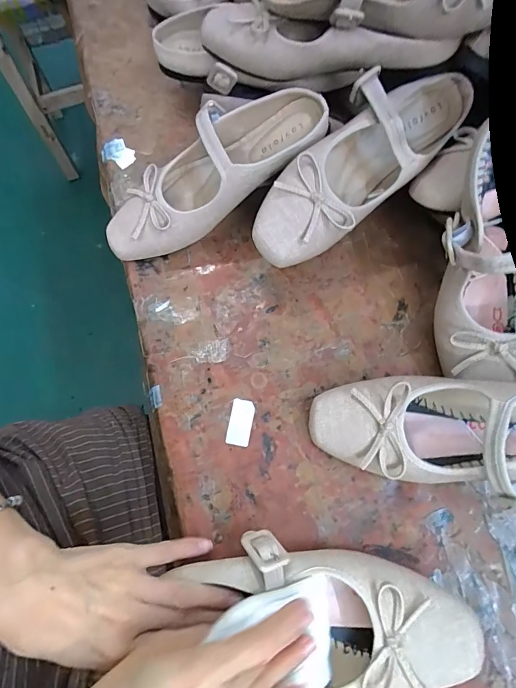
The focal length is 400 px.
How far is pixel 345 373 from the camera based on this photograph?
14.62 inches

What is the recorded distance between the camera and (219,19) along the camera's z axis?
389 mm

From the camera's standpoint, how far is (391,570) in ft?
0.977

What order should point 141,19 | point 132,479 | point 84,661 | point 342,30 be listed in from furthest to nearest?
point 141,19 → point 132,479 → point 342,30 → point 84,661

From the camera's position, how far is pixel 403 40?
33.5 cm

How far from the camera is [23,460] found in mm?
387

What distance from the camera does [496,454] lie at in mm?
282

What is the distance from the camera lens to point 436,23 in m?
0.318

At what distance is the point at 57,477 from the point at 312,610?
0.258 metres

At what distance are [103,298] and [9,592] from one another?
44.00 inches

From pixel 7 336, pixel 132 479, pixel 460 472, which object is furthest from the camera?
pixel 7 336

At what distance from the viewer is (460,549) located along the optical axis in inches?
12.70

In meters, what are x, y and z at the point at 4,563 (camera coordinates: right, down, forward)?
(-0.166, 0.144, 0.260)

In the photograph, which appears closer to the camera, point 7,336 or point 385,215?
point 385,215

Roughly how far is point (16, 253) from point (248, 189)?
1.231m

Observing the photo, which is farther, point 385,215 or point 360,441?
point 385,215

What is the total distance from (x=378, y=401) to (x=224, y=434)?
0.449ft

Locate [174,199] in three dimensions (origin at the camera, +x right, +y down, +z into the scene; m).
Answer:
(-0.087, -0.151, 0.416)

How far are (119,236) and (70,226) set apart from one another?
111.7 centimetres

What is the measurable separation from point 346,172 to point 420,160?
0.063 meters

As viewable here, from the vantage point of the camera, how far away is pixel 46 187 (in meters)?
1.392

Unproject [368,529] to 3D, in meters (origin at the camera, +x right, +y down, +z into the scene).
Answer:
(0.092, 0.154, 0.331)

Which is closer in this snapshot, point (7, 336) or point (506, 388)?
point (506, 388)
